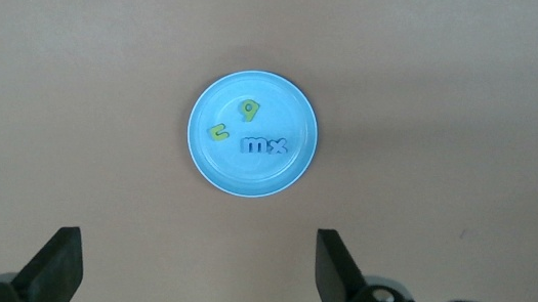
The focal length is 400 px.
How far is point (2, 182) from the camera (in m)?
0.66
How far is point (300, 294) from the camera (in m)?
0.67
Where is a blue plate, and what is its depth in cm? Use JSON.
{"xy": [253, 128], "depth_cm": 63.3}
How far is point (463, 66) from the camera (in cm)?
62.0
